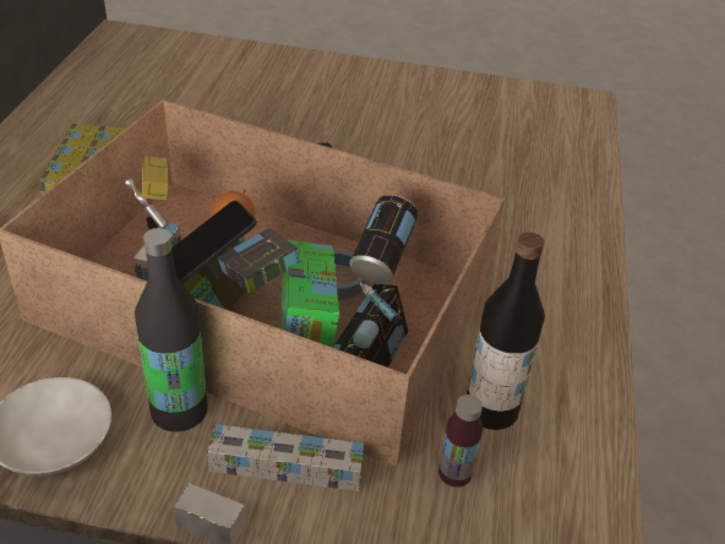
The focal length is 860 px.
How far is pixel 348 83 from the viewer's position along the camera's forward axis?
6.121 ft

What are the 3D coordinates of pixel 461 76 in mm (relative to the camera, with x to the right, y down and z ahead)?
(220, -436, 1919)

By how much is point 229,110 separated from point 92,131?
0.954 feet

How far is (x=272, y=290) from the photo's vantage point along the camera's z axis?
135.0cm

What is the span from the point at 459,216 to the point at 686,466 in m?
1.19

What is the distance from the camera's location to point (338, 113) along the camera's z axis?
1.77m

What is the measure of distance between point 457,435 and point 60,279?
1.885 feet

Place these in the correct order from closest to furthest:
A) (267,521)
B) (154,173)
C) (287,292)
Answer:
(267,521)
(287,292)
(154,173)

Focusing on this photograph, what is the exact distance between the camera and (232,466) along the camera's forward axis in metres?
1.08

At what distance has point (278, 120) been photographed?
173.6 centimetres

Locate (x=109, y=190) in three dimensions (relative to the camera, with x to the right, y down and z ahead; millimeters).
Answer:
(-405, -130, 1374)

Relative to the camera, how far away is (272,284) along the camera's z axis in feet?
4.46

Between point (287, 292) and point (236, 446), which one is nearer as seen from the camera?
point (236, 446)

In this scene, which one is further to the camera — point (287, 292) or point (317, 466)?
point (287, 292)

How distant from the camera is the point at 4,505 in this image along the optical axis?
1041mm

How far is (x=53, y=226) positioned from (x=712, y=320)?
78.15 inches

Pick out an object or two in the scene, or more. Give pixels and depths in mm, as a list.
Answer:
- box [285, 457]: 1066 mm
- bottle [170, 341]: 1026 mm
- bowl [48, 426]: 1126 mm

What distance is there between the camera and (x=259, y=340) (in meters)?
1.07
